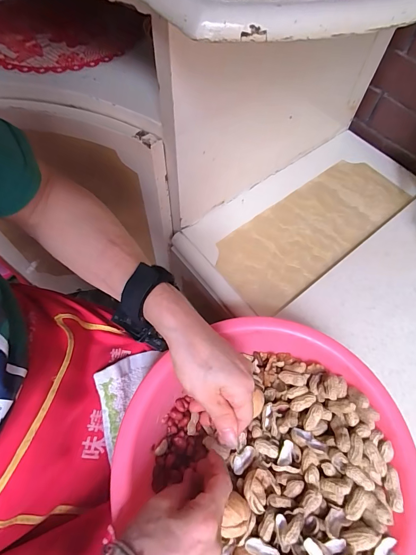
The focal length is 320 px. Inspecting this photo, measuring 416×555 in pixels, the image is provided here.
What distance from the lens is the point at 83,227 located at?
0.29 meters

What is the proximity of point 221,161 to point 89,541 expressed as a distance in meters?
0.46

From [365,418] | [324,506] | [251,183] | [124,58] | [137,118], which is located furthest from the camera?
[251,183]

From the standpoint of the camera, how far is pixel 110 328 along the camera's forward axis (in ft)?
1.29

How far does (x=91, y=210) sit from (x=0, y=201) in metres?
0.07

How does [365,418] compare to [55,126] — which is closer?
[365,418]

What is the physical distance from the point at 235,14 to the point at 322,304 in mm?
346

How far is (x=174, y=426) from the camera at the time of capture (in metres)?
0.34

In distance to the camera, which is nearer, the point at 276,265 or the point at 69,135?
the point at 69,135

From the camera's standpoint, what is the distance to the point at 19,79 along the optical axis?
0.40m

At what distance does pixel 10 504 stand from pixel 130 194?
0.38m

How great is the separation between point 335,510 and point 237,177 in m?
0.44

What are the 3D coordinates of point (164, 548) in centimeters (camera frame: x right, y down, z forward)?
(-3.0, 18.5, 21.5)

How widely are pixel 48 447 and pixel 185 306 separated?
0.19 meters

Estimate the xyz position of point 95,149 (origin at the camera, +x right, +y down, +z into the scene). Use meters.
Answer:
(-0.150, -0.170, 0.419)

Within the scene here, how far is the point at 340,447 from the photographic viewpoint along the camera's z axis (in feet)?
0.95

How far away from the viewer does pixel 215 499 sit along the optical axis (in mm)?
247

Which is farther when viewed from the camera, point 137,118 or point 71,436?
point 137,118

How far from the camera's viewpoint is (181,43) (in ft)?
0.87

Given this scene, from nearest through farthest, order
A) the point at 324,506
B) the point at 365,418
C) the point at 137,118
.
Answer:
the point at 324,506, the point at 365,418, the point at 137,118

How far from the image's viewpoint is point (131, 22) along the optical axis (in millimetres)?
428

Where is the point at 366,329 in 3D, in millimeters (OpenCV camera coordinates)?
(215, 70, 427)

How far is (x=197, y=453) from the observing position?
0.33m
